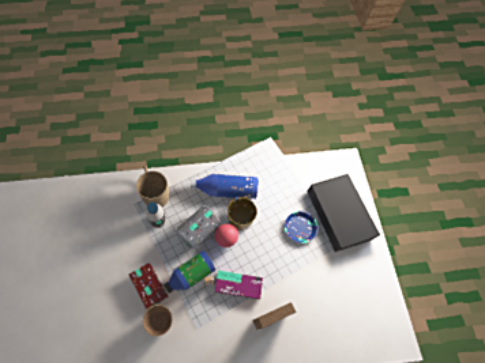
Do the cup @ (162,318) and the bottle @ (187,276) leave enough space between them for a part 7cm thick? No.
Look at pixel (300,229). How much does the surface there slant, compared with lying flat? 0°.
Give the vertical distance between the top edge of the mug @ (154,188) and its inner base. 9cm.
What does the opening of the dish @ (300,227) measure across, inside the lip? 9cm.
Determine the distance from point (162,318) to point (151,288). 8cm.
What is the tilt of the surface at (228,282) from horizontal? 0°.
